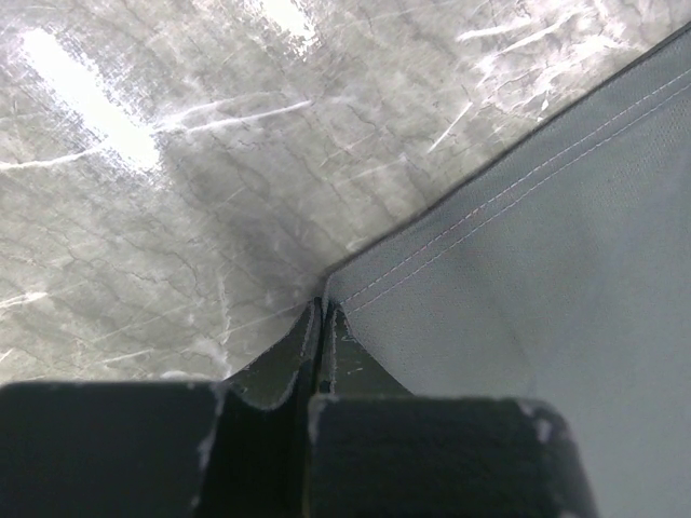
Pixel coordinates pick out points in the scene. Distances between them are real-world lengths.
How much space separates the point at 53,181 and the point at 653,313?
0.24 m

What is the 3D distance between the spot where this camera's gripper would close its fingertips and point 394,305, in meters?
0.03

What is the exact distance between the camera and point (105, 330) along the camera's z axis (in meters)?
0.14

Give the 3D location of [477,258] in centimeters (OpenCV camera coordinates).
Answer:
(5.0, -0.1, 15.8)

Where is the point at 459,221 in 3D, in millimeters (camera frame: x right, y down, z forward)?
(41, -14, 151)

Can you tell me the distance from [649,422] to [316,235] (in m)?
0.22

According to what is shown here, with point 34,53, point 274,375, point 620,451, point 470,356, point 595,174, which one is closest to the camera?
point 274,375

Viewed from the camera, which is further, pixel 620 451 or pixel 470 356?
pixel 620 451

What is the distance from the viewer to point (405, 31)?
121mm

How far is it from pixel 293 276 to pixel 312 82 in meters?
0.06

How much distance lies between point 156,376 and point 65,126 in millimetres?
85

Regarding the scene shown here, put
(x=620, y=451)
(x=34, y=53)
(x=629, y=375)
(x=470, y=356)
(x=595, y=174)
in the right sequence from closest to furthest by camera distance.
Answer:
(x=34, y=53), (x=595, y=174), (x=470, y=356), (x=629, y=375), (x=620, y=451)

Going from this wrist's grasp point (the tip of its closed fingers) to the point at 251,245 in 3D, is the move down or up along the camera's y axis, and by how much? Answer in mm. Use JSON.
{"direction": "up", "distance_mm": 23}

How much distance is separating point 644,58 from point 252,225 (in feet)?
0.47

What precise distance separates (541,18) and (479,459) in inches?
5.61

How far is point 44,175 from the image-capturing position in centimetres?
11.5

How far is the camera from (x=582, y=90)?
0.466 feet

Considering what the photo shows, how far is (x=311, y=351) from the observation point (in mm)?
101

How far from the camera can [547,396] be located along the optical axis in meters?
0.20

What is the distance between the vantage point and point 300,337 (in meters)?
0.11

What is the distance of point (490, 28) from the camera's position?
4.98 inches

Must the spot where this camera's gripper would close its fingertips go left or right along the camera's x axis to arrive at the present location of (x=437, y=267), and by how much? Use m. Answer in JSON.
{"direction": "right", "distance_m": 0.040}

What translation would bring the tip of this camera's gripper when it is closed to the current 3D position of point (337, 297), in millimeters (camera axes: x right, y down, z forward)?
(4, -5, 3)

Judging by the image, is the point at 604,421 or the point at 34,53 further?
the point at 604,421

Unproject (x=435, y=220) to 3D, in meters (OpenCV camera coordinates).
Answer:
(0.032, -0.014, 0.149)

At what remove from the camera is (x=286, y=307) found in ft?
0.49

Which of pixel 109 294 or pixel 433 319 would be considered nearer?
pixel 109 294
